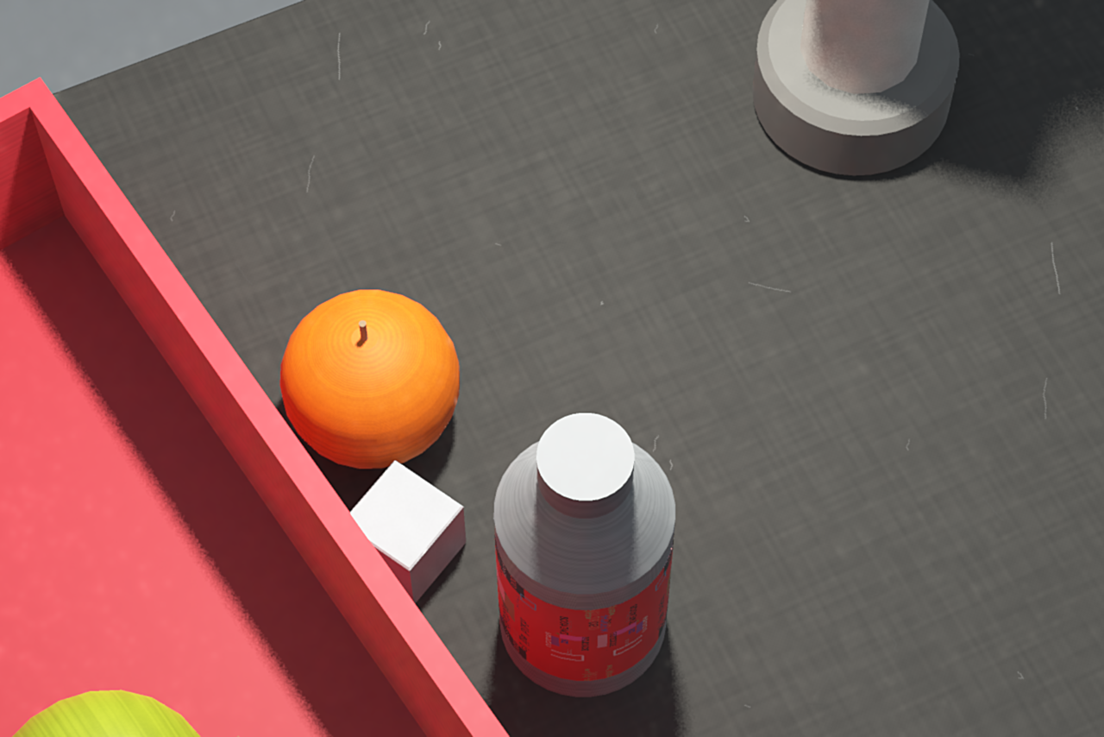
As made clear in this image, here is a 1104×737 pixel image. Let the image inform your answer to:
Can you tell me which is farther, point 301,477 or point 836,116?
point 836,116

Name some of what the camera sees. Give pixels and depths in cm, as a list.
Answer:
- bottle (584, 557): 78.8 cm

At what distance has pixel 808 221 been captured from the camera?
3.161 ft

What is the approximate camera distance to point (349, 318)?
2.877 ft

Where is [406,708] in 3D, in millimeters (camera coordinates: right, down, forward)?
(-50, 116, 866)

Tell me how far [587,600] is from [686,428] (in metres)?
0.138

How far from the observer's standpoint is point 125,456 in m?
0.913

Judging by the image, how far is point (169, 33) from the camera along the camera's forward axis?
2.039m

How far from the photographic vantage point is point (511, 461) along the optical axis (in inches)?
36.00

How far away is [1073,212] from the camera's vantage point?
0.965 m

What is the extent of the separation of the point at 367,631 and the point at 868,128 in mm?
269

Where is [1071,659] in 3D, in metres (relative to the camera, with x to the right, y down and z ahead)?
(0.180, 0.101, 0.876)

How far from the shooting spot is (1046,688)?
871 millimetres

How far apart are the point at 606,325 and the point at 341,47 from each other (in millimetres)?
165

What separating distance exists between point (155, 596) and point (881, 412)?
0.269 metres

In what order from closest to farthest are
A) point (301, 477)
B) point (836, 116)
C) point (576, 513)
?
point (576, 513)
point (301, 477)
point (836, 116)

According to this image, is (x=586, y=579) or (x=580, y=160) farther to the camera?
(x=580, y=160)

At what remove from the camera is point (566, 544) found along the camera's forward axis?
2.580ft
